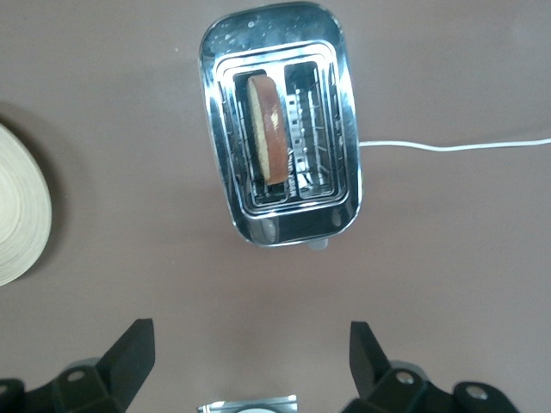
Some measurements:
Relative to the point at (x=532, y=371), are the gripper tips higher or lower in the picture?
higher

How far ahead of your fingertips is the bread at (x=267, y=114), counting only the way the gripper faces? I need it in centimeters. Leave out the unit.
14.3

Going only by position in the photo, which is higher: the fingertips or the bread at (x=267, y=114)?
the bread at (x=267, y=114)

